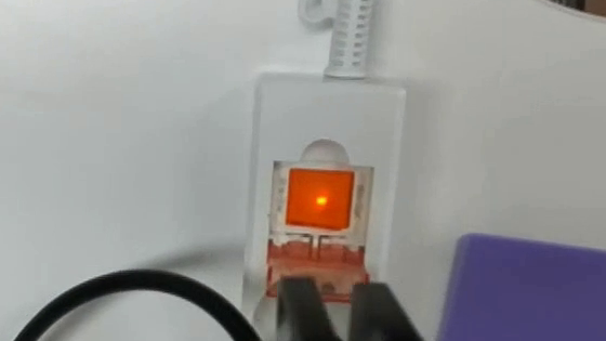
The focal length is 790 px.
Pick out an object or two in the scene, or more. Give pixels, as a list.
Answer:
- cover (315,266)

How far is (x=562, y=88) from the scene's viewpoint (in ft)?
0.992

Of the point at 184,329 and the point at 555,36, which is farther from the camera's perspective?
the point at 184,329

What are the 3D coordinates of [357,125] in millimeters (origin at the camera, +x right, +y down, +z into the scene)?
(17, -14, 262)

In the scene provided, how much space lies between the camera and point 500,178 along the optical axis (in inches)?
12.15

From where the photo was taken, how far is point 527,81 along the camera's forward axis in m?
0.302

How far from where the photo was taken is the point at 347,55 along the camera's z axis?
27.5cm

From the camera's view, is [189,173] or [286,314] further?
[189,173]

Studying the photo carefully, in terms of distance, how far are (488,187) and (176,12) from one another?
0.436 feet

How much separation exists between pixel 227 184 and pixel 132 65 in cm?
5.8

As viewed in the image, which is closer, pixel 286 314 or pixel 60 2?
pixel 286 314

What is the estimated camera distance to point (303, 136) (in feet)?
0.862

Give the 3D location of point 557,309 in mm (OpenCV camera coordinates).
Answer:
(96, 54, 317)

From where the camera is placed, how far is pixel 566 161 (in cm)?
30.8

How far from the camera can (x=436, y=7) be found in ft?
0.970

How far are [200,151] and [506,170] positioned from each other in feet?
0.374

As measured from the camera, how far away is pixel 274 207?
10.50 inches

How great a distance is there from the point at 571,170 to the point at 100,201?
0.584 ft
